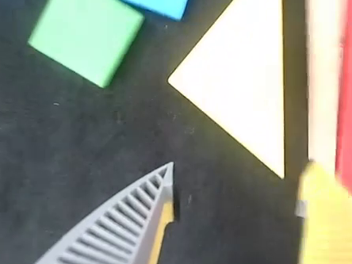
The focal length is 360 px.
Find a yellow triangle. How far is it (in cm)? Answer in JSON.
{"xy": [242, 99], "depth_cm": 15.8}
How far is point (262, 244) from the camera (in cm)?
18.0
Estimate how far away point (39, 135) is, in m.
0.167
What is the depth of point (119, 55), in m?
0.149
